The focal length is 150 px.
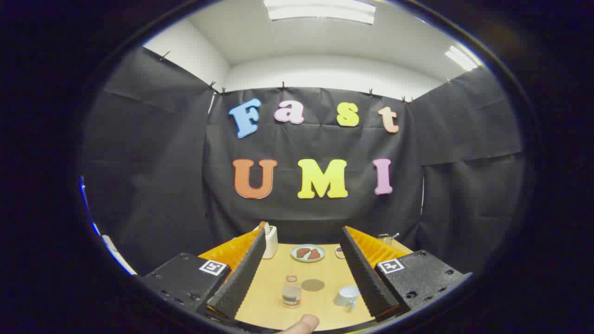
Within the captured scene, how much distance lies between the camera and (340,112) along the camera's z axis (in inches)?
44.29

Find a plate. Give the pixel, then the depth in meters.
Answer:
[308,253], 0.768 meters

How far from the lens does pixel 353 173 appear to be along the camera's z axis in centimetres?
105.2

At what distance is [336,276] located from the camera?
1.719 feet

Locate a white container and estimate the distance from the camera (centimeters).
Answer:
(270, 241), 72.3 centimeters

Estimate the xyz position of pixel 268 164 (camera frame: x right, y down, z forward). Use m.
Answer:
(-0.230, -0.068, 1.052)

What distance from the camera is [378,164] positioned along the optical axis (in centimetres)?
106.2

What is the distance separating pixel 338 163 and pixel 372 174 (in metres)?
0.284

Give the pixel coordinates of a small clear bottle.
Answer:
(291,292)

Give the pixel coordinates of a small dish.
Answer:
[339,252]

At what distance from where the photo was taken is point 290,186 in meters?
1.031

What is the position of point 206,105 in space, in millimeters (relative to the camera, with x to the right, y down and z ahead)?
(-824, -671, 1007)

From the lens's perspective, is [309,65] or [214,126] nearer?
[214,126]

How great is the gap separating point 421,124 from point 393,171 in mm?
640

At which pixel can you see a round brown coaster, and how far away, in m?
(313,285), 0.470 m

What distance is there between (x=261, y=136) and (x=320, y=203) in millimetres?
705

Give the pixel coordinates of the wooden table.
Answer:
(269, 287)

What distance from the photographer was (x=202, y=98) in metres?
0.943

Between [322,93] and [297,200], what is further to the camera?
[322,93]

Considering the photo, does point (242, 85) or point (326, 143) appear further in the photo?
point (242, 85)

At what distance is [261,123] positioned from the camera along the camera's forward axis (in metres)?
1.098

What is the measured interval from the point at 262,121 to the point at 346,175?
2.589 feet

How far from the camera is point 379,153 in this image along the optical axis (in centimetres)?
108.3
